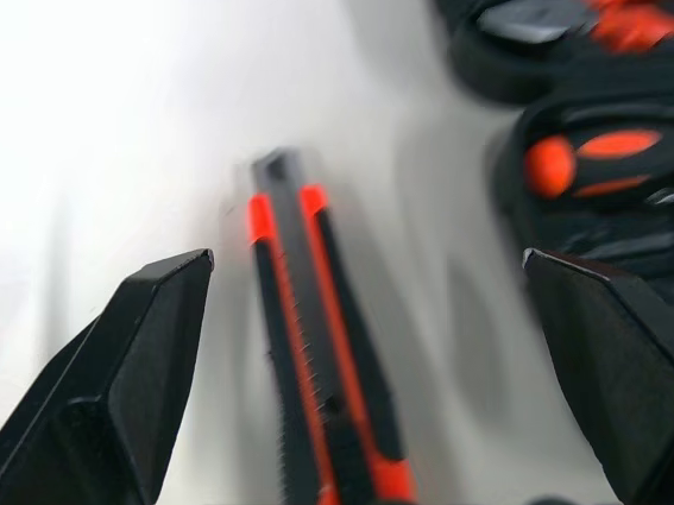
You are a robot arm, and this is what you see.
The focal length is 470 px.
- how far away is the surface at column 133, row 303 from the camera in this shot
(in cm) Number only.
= 7.2
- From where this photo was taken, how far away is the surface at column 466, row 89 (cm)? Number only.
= 18.4
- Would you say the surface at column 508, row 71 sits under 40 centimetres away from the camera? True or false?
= True.
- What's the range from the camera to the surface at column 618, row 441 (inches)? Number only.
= 2.9
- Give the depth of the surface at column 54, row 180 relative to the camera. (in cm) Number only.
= 15.7
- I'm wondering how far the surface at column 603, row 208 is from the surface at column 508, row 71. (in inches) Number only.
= 2.3
